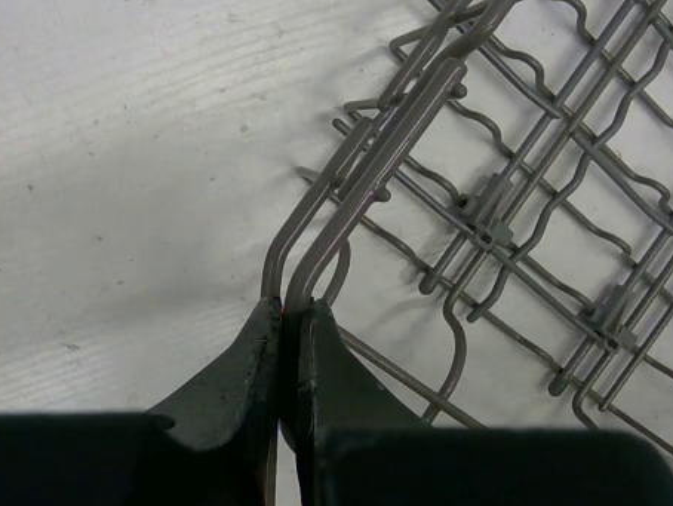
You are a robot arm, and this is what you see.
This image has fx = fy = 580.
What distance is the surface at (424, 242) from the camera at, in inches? 9.3
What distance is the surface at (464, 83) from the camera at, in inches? 8.9
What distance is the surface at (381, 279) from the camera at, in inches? 9.2
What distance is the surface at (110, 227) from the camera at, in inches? 8.0
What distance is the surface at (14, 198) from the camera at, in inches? 7.6
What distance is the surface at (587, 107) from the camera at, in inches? 9.4
